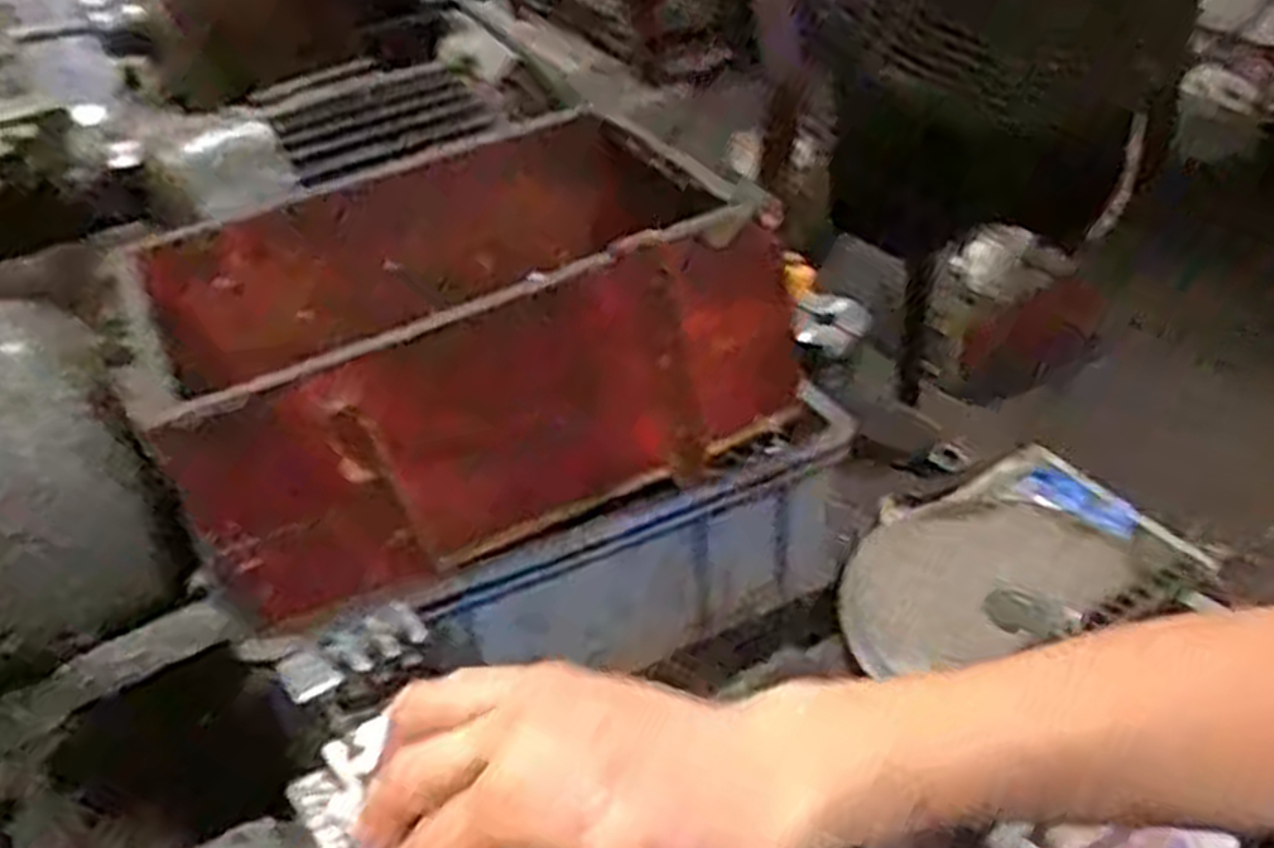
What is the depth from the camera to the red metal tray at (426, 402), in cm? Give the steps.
Edges: (150, 454), (779, 260)
Actual size parallel to the image plane ≈ 41.7 cm
Apparent size = √((779 − 150)² + (454 − 260)²) = 658 px
Focal length ≈ 1150 px
Distance from the camera = focal length × actual size ÷ apparent size = 1150 × 41.7 ÷ 658 = 72.9 cm
